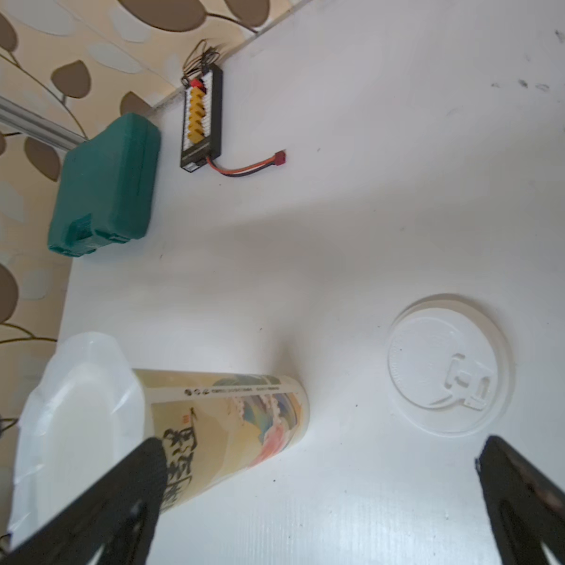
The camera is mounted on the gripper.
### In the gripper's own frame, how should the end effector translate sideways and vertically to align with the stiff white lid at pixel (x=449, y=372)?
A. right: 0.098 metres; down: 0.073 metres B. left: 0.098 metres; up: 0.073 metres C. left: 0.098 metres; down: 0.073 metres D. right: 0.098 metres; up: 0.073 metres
A. right: 0.098 metres; down: 0.073 metres

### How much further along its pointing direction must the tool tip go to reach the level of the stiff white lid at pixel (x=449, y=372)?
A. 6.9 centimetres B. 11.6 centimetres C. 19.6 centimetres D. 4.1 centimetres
B. 11.6 centimetres

